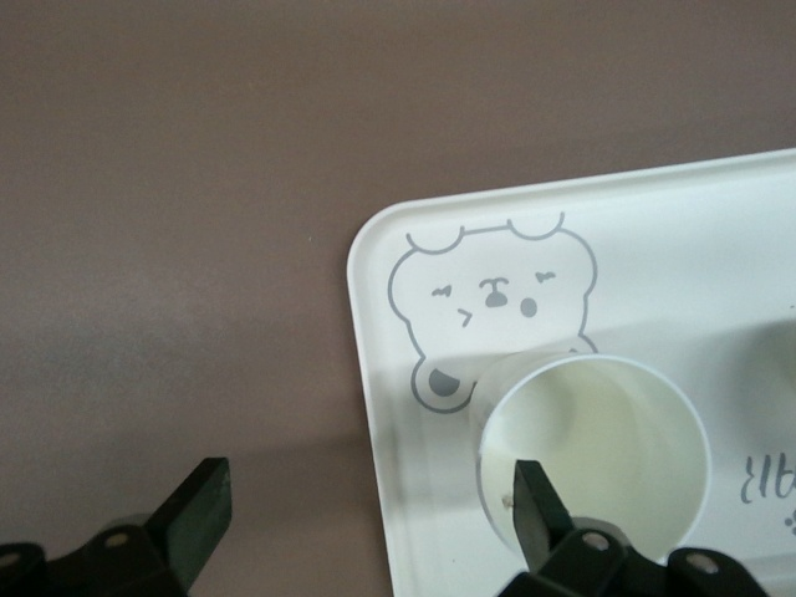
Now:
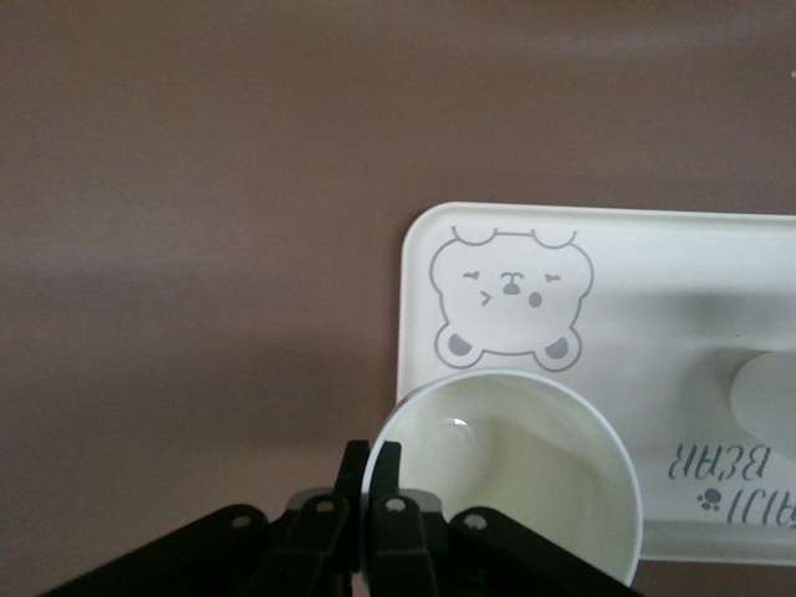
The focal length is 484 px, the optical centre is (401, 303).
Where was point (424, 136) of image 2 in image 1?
[351, 129]
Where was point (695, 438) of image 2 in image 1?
[766, 446]
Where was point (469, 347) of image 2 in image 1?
[456, 383]
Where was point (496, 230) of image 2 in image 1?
[463, 229]
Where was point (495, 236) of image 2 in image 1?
[463, 237]
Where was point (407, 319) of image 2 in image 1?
[370, 361]
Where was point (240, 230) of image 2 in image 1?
[142, 287]
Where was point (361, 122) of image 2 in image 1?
[269, 126]
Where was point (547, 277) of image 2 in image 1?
[539, 277]
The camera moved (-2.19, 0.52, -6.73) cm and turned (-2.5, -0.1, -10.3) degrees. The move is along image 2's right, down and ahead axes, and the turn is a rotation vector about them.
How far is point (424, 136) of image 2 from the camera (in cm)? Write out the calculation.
Same point in image 1: (351, 129)
Lens distortion: small
With the camera's turn undone = (351, 129) rotated by (2.5, 0.1, 10.3) degrees = (385, 99)
Shift in x = 385 − 424 = -39 px
Pixels from centre = 385 − 401 = -16 px
Depth = (focal length × move right − pixels from centre × move ahead) ÷ shift = (484 × (-2.19) − (-16) × (-6.73)) ÷ (-39) = (-1059.96 − 107.68) ÷ (-39) = -1167.64 ÷ (-39) = 29.9 cm
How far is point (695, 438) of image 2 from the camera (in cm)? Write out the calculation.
Same point in image 1: (766, 446)
Lens distortion: small
With the camera's turn undone = (766, 446) rotated by (2.5, 0.1, 10.3) degrees = (733, 485)
Shift in y = 485 − 438 = 47 px
Pixels from centre = 485 − 303 = 182 px
Depth = (focal length × move down − pixels from centre × move ahead) ÷ shift = (484 × 0.52 − 182 × (-6.73)) ÷ 47 = (251.68 − (-1224.86)) ÷ 47 = 1476.54 ÷ 47 = 31.4 cm
